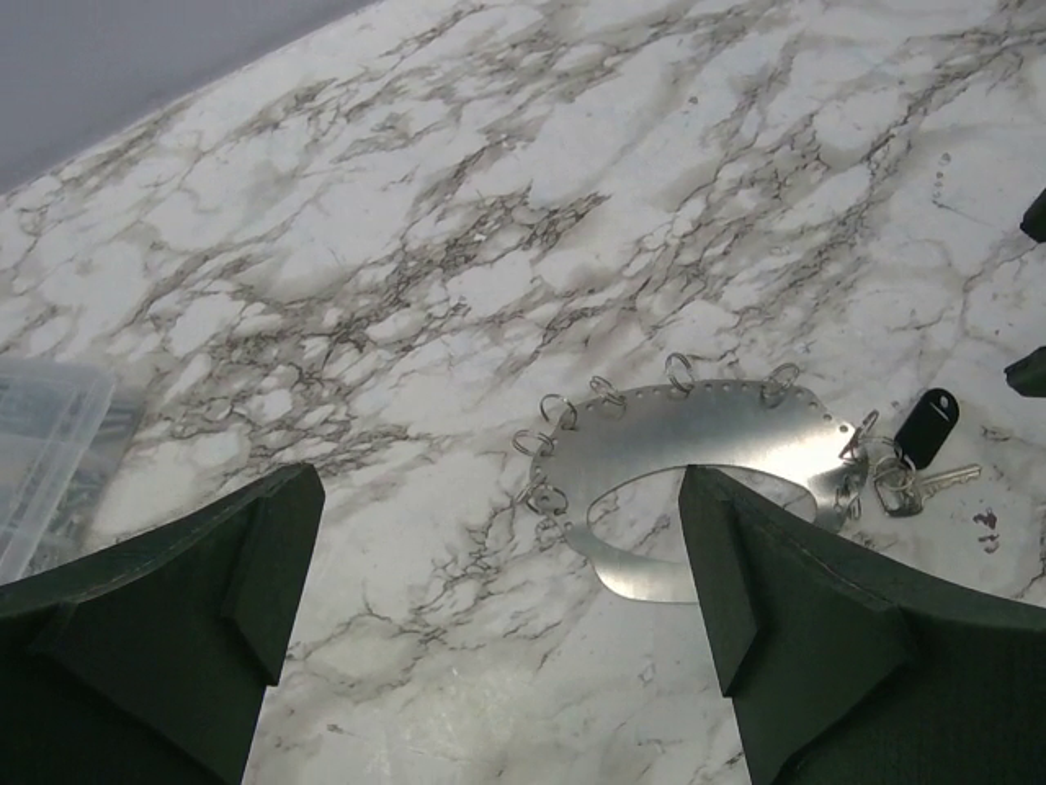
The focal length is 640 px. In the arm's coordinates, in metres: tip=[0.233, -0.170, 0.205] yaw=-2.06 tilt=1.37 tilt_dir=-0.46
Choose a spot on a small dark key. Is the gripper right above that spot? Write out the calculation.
Small dark key: pixel (932, 421)
Going straight down, the gripper lands at: (578, 621)
Error right in the image ≈ 0.186 m
Error up in the image ≈ 0.090 m
Image right, in the arm's axes = (cos(yaw), sin(yaw)) = (cos(-2.06), sin(-2.06)) = (-0.470, -0.883)
Image up, in the arm's axes = (-sin(yaw), cos(yaw)) = (0.883, -0.470)
Move = error right · image right + error up · image up = 0.186 · (-0.470, -0.883) + 0.090 · (0.883, -0.470) = (-0.008, -0.207) m
Goal = tip + move = (0.233, -0.170) + (-0.008, -0.207) = (0.225, -0.377) m
Length of the move = √((-0.008)² + (-0.207)²) = 0.207 m
Lined up (within 0.02 m)? 0.207 ≥ 0.02, so no
